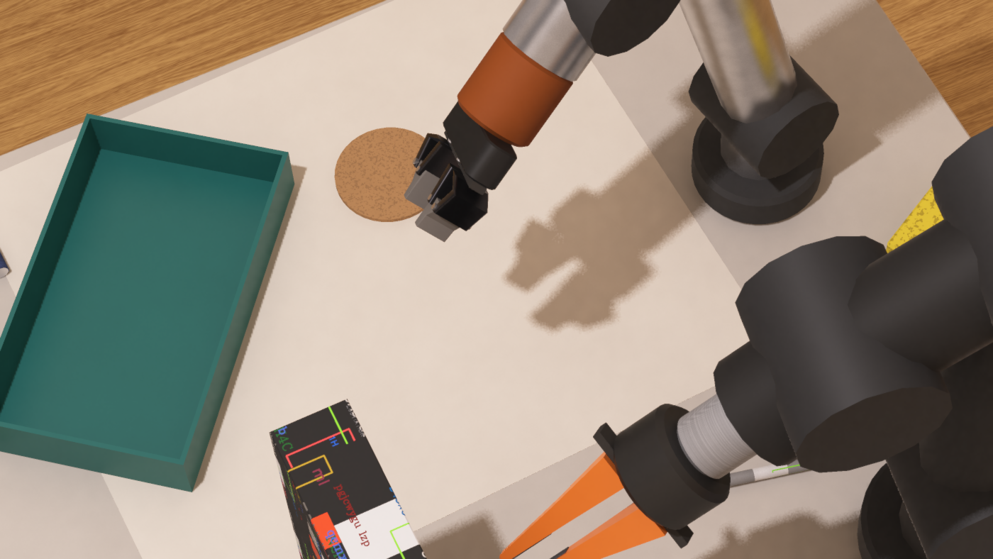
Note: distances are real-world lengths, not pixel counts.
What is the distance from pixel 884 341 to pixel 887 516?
368mm

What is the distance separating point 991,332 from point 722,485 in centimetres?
20.9

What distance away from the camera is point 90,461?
73.07 inches

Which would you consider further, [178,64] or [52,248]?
[178,64]

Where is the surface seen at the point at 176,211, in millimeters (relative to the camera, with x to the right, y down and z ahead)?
(-254, -54, 1979)

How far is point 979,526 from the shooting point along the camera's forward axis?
166.1 cm

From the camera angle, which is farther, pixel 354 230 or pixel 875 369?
pixel 354 230

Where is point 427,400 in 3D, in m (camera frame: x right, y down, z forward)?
(-0.053, 0.092, 1.892)

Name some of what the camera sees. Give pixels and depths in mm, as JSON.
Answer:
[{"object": "coaster", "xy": [379, 174], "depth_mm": 1989}]

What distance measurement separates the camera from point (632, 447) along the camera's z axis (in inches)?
61.02

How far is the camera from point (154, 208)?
1981mm

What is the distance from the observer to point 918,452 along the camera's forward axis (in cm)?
169.2

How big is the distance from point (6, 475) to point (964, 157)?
80.5 cm

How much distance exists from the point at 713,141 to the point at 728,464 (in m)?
0.475

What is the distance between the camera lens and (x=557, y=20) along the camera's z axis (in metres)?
1.629

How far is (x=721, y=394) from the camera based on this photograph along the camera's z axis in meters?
1.514

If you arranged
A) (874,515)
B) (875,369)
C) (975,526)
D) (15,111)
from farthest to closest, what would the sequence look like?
(15,111), (874,515), (975,526), (875,369)

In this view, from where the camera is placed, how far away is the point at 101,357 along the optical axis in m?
1.916
